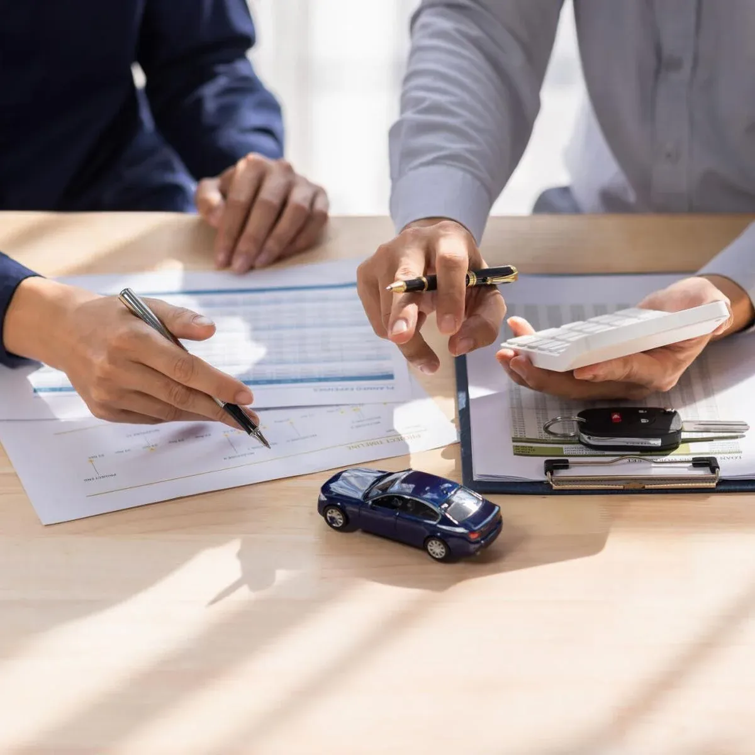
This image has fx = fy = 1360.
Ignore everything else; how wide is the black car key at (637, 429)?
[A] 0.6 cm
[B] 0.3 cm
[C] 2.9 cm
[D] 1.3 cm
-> C
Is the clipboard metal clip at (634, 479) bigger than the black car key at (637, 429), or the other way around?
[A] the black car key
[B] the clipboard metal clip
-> A
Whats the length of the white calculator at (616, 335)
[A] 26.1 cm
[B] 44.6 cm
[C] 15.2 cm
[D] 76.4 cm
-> C
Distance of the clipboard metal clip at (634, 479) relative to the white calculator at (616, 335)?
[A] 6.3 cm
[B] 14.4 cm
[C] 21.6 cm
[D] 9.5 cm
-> D
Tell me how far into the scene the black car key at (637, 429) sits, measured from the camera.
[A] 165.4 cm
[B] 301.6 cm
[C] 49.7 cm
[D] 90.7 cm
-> D
